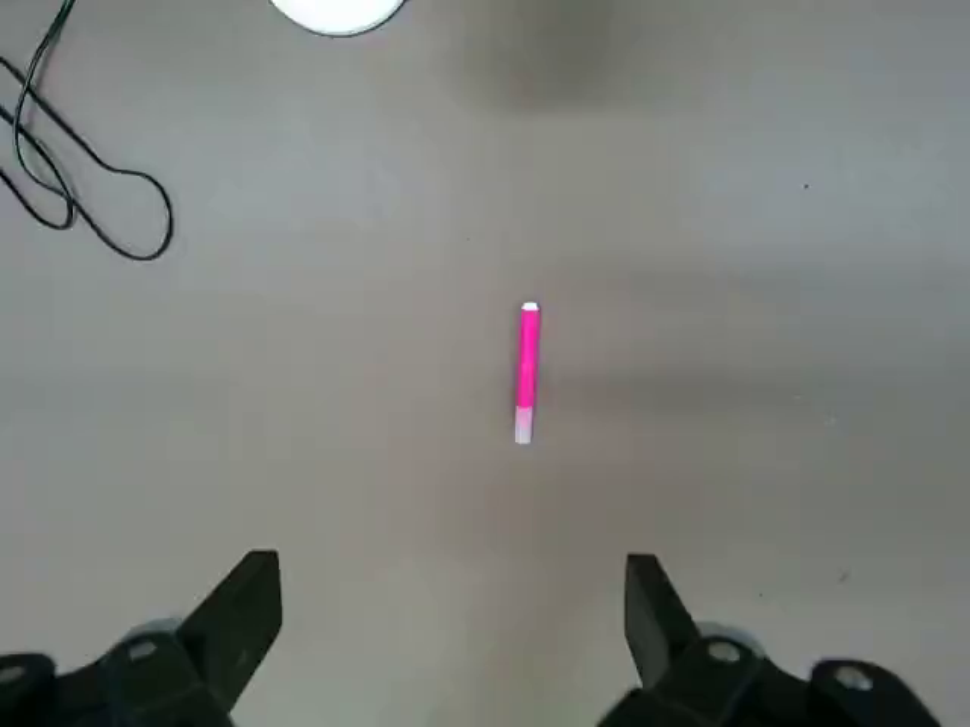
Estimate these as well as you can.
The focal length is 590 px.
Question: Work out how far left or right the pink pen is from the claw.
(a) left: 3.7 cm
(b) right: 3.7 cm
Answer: (b)

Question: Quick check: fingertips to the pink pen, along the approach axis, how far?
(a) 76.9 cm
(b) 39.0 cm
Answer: (b)

